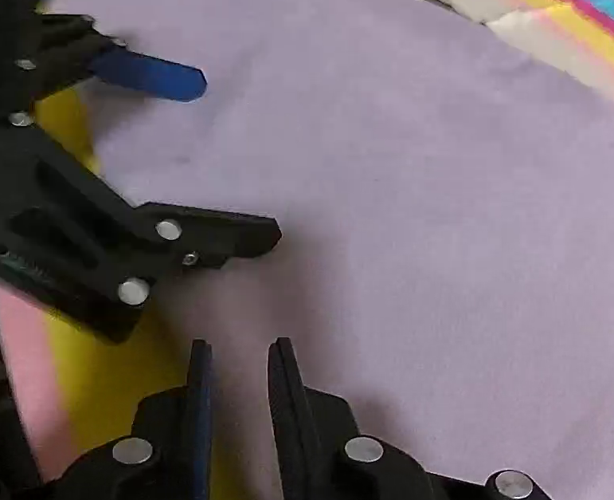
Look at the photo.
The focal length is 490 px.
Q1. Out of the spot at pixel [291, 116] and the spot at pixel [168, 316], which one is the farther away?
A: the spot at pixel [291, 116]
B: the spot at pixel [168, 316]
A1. A

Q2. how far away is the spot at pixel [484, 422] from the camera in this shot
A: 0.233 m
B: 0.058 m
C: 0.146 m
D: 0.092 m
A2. C

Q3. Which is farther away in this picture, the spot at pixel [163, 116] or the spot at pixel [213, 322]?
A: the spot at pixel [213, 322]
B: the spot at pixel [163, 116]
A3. B

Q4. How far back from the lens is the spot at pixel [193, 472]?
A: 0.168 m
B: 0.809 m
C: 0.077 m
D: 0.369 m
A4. C

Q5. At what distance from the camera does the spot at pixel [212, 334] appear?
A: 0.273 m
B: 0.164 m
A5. B

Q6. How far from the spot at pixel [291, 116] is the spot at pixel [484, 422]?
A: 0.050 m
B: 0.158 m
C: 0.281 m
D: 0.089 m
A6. B

